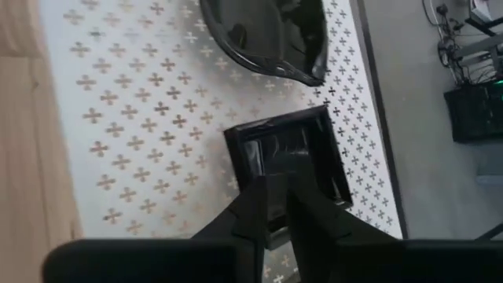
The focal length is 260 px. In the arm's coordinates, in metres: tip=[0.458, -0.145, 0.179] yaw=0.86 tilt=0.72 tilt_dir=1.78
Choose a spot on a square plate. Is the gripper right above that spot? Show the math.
Square plate: at (291, 160)
Going straight down, the gripper lands at: (232, 189)
Gap right in the image ≈ 0.028 m
Gap up in the image ≈ 0.016 m
Image right, in the arm's axes = (cos(yaw), sin(yaw)) = (cos(0.86), sin(0.86)) = (0.652, 0.758)
Image up, in the arm's axes = (-sin(yaw), cos(yaw)) = (-0.758, 0.652)
Move = gap right · image right + gap up · image up = 0.028 · (0.652, 0.758) + 0.016 · (-0.758, 0.652) = (0.006, 0.032) m
New position = tip + move = (0.458, -0.145) + (0.006, 0.032) = (0.464, -0.113) m
Length of the move = √(0.006² + 0.032²) = 0.033 m
Lined up (within 0.02 m)? 0.033 ≥ 0.02, so no
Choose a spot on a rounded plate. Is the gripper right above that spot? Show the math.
Rounded plate: at (263, 35)
Going straight down, the gripper lands at: (232, 189)
Gap right in the image ≈ 0.010 m
Gap up in the image ≈ 0.091 m
Image right, in the arm's axes = (cos(yaw), sin(yaw)) = (cos(0.86), sin(0.86)) = (0.652, 0.758)
Image up, in the arm's axes = (-sin(yaw), cos(yaw)) = (-0.758, 0.652)
Move = gap right · image right + gap up · image up = 0.010 · (0.652, 0.758) + 0.091 · (-0.758, 0.652) = (-0.062, 0.067) m
New position = tip + move = (0.458, -0.145) + (-0.062, 0.067) = (0.396, -0.078) m
Length of the move = √((-0.062)² + 0.067²) = 0.091 m
Lined up (within 0.02 m)? 0.091 ≥ 0.02, so no
